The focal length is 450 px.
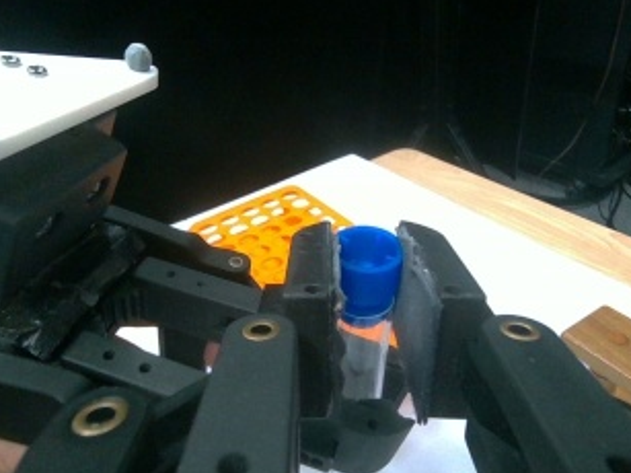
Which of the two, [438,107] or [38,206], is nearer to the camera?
[38,206]

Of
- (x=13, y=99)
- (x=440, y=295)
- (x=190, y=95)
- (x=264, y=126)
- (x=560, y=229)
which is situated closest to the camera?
(x=440, y=295)

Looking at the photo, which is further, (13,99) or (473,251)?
(473,251)

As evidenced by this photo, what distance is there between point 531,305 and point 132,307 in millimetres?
312

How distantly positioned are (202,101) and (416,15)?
79.2 centimetres

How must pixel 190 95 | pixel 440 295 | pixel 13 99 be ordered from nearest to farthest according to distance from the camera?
pixel 440 295 → pixel 13 99 → pixel 190 95

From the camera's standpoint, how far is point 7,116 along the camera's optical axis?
98 millimetres

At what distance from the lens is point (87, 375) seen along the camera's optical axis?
112 mm

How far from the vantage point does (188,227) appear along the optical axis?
0.444m

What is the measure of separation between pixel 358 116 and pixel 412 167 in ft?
3.067

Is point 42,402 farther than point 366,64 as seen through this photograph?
No

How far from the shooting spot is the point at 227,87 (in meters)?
1.115

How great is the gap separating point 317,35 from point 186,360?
4.154 feet

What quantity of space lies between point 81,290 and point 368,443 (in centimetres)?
8.9

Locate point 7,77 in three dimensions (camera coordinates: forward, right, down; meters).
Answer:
(0.112, -0.077, -0.040)

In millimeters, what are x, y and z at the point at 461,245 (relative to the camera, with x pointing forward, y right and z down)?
(426, 140, 9)

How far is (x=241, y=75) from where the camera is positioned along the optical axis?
113.3cm

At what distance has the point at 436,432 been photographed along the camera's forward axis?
10.82 inches

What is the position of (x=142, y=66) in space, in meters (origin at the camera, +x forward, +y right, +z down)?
(0.130, -0.050, -0.049)

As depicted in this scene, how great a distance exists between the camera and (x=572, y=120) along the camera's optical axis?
53.87 inches

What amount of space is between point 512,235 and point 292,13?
992mm

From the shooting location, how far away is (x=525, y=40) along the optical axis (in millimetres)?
1327

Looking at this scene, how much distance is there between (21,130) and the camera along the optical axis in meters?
0.095
